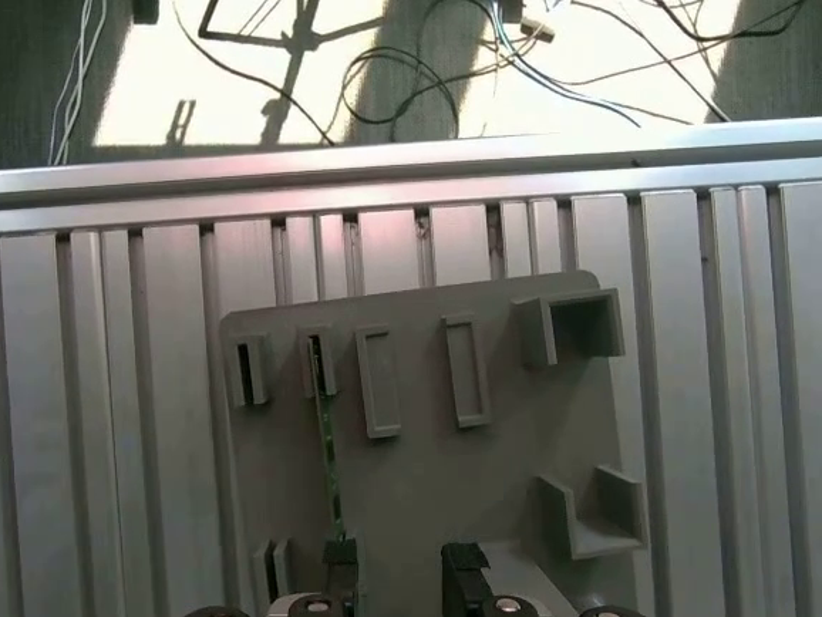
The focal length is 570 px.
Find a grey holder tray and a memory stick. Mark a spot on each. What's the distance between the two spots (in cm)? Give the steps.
Grey holder tray: pixel (538, 469), depth ≈ 30.2 cm
Memory stick: pixel (329, 455), depth ≈ 29.2 cm
Offset in the image plane ≈ 11.2 cm
Depth offset = 30.2 - 29.2 = 1.0 cm
Distance = √(offset in the image plane² + depth offset²) = √(11.2² + 1.0²) = 11.2 cm
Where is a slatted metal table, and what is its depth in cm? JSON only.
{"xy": [54, 427], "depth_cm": 30.6}
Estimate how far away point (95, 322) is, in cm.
30.8
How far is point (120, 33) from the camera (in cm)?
114.2
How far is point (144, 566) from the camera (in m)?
0.30
